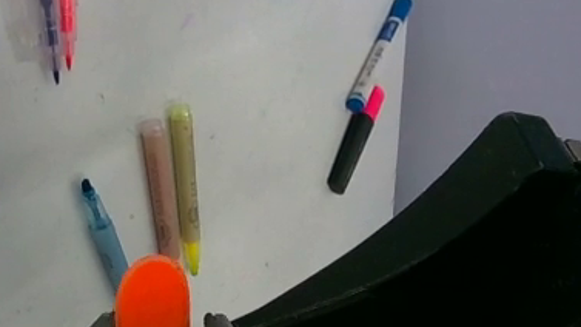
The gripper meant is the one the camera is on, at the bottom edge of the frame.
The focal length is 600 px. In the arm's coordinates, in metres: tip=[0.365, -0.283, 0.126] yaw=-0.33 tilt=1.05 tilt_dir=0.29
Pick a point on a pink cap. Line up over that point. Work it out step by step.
Pink cap: pixel (372, 108)
Spot straight below the gripper: (172, 316)
Gap right in the picture: about 0.432 m
Gap up in the picture: about -0.002 m
Picture right, in the arm's axes = (cos(yaw), sin(yaw)) = (cos(-0.33), sin(-0.33)) = (0.946, -0.324)
Picture up, in the arm's axes = (-sin(yaw), cos(yaw)) = (0.324, 0.946)
Move = gap right * picture right + gap up * picture up = 0.432 * (0.946, -0.324) + (-0.002) * (0.324, 0.946) = (0.408, -0.142) m
Goal = tip + move = (0.365, -0.283) + (0.408, -0.142) = (0.773, -0.425) m
Length of the move = sqrt(0.408^2 + (-0.142)^2) = 0.432 m
Already lined up (within 0.02 m)? 0.432 >= 0.02, so no
